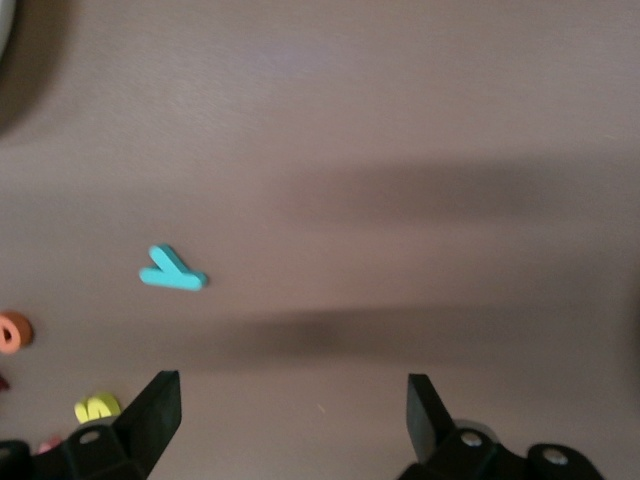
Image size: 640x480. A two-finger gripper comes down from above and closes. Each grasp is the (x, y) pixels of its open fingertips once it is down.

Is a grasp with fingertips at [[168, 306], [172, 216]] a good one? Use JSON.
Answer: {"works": true}

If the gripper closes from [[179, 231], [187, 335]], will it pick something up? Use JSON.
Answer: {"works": false, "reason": "slips"}

